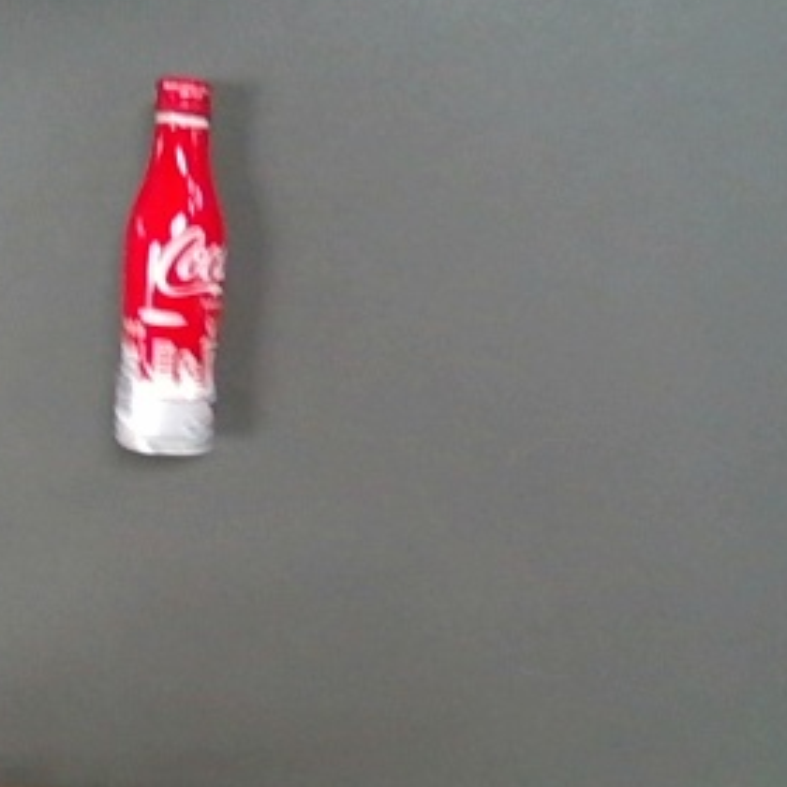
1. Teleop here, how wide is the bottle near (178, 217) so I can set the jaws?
4.9 cm
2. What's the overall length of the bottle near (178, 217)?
18.5 cm
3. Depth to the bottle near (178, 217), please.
52.7 cm
